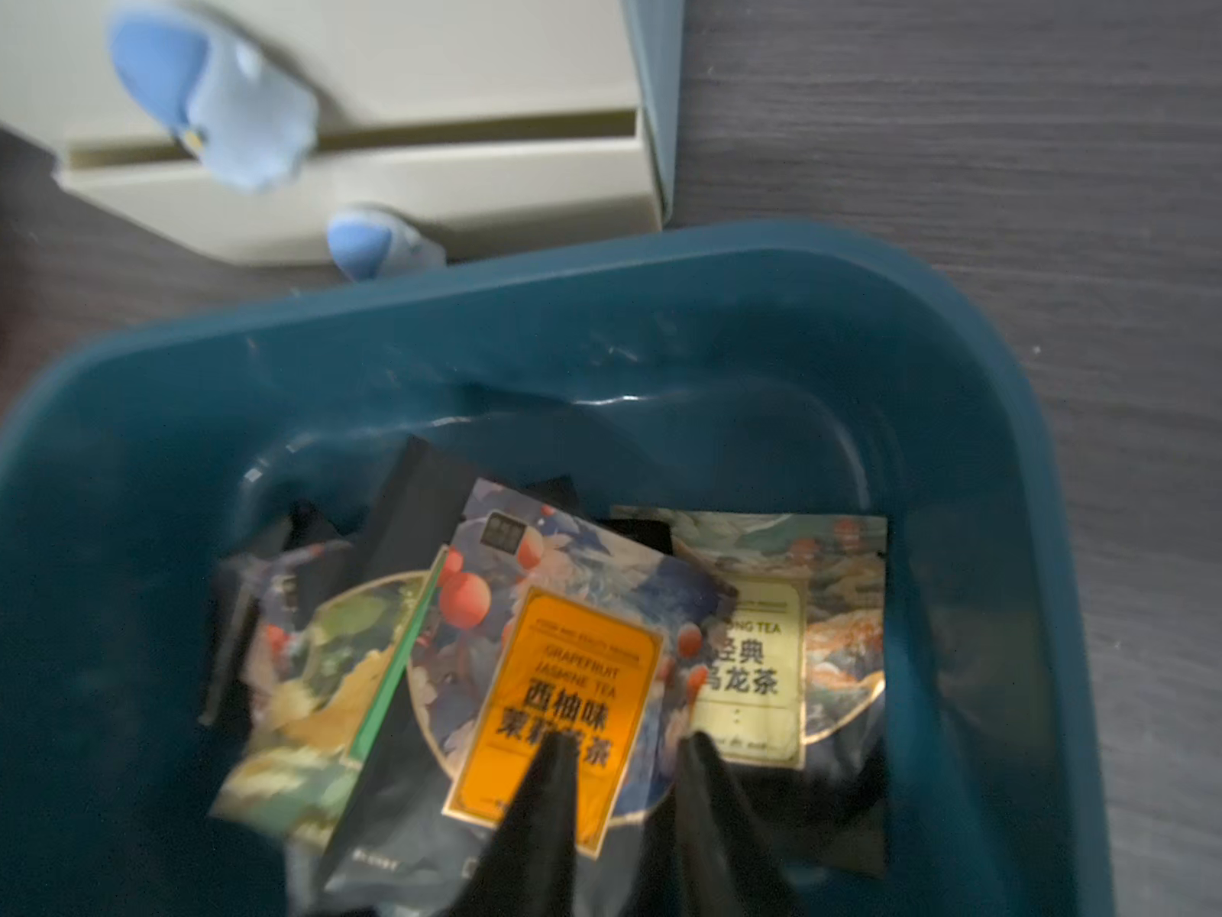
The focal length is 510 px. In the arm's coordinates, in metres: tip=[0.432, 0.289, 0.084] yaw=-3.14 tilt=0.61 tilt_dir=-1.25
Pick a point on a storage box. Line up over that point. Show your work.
Storage box: at (962, 356)
Where the gripper would land: (667, 709)
Error right in the image ≈ 0.059 m
Error up in the image ≈ 0.070 m
Image right, in the arm's axes = (cos(yaw), sin(yaw)) = (cos(-3.14), sin(-3.14)) = (-1.000, -0.002)
Image up, in the arm's axes = (-sin(yaw), cos(yaw)) = (0.002, -1.000)
Move = error right * image right + error up * image up = 0.059 * (-1.000, -0.002) + 0.070 * (0.002, -1.000) = (-0.059, -0.070) m
Target = tip + move = (0.432, 0.289) + (-0.059, -0.070) = (0.373, 0.219) m
Length of the move = sqrt((-0.059)^2 + (-0.070)^2) = 0.092 m
Lined up before the move (within 0.02 m)? 0.092 >= 0.02, so no
